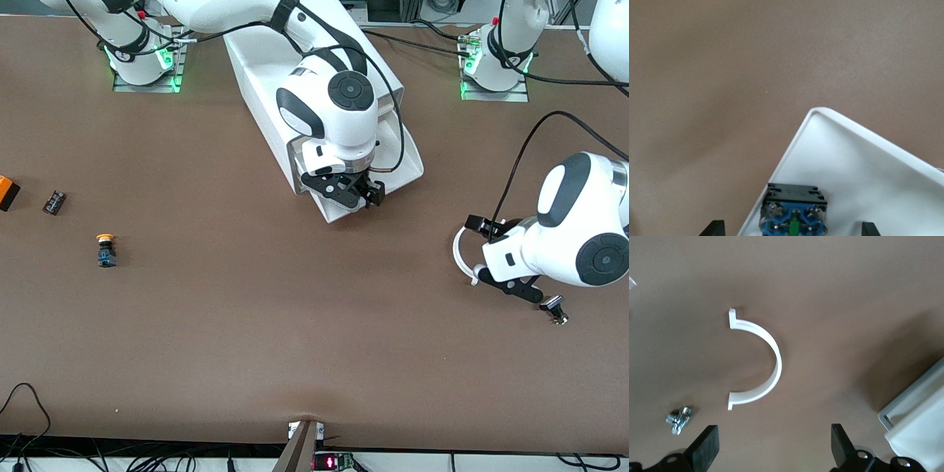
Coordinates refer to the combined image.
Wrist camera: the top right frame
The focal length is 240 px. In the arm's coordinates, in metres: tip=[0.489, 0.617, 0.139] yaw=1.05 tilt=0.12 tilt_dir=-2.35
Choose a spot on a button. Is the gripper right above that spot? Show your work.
Button: at (793, 230)
Going straight down, the gripper lands at: (796, 224)
Gap right in the image ≈ -0.002 m
Gap up in the image ≈ -0.004 m
Image right, in the arm's axes = (cos(yaw), sin(yaw)) = (cos(1.05), sin(1.05)) = (0.498, 0.867)
Image up, in the arm's axes = (-sin(yaw), cos(yaw)) = (-0.867, 0.498)
Move = gap right * image right + gap up * image up = -0.002 * (0.498, 0.867) + (-0.004) * (-0.867, 0.498) = (0.002, -0.004) m
New position = tip + move = (0.489, 0.617) + (0.002, -0.004) = (0.491, 0.613) m
Length of the move = sqrt(0.002^2 + (-0.004)^2) = 0.004 m
Lined up (within 0.02 m)? 0.004 < 0.02, so yes
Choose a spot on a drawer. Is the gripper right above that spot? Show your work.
Drawer: at (888, 197)
Going straight down, the gripper lands at: (796, 224)
Gap right in the image ≈ 0.072 m
Gap up in the image ≈ 0.009 m
Image right, in the arm's axes = (cos(yaw), sin(yaw)) = (cos(1.05), sin(1.05)) = (0.498, 0.867)
Image up, in the arm's axes = (-sin(yaw), cos(yaw)) = (-0.867, 0.498)
Move = gap right * image right + gap up * image up = 0.072 * (0.498, 0.867) + 0.009 * (-0.867, 0.498) = (0.028, 0.067) m
New position = tip + move = (0.489, 0.617) + (0.028, 0.067) = (0.517, 0.684) m
Length of the move = sqrt(0.028^2 + 0.067^2) = 0.073 m
Lined up (within 0.02 m)? 0.073 >= 0.02, so no
